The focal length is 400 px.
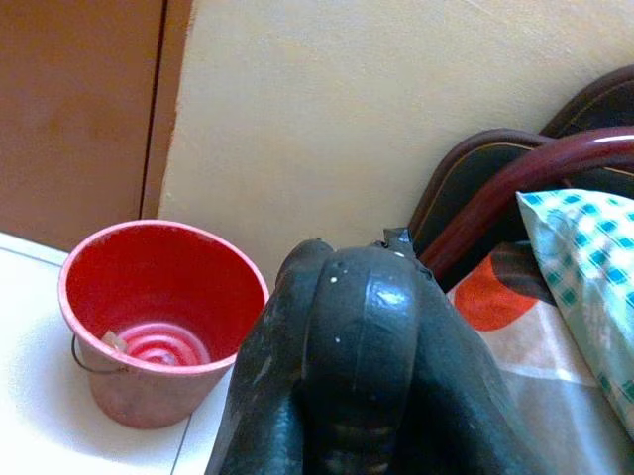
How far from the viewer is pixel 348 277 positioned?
0.200 ft

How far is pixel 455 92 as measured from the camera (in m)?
0.562

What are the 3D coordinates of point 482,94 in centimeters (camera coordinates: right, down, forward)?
(23.3, -19.3, 56.0)

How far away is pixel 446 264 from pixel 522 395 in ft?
0.718

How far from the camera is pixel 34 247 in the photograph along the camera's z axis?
875mm

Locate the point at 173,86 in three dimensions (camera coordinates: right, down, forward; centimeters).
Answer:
(-21.6, -22.0, 60.7)

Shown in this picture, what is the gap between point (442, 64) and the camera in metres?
0.541

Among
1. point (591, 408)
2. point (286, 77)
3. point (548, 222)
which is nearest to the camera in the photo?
point (591, 408)

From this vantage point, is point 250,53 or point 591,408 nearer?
point 591,408

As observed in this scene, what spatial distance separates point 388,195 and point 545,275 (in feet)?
0.938

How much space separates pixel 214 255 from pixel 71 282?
0.701 ft

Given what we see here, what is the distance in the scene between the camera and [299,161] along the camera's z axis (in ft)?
2.166

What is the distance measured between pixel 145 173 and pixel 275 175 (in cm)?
24.2

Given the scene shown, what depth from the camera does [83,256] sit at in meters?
0.600

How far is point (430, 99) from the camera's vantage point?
57.1 cm

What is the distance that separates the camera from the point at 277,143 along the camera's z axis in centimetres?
64.5

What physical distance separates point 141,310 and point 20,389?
0.238m

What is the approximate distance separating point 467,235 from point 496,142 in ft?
0.442

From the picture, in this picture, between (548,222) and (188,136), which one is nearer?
(548,222)

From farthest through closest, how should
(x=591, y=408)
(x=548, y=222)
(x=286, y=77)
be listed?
(x=286, y=77) → (x=548, y=222) → (x=591, y=408)

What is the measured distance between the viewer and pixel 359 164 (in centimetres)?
64.8

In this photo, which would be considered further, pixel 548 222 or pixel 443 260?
pixel 443 260

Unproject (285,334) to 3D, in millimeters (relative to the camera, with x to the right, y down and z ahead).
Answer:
(-5, 16, 63)
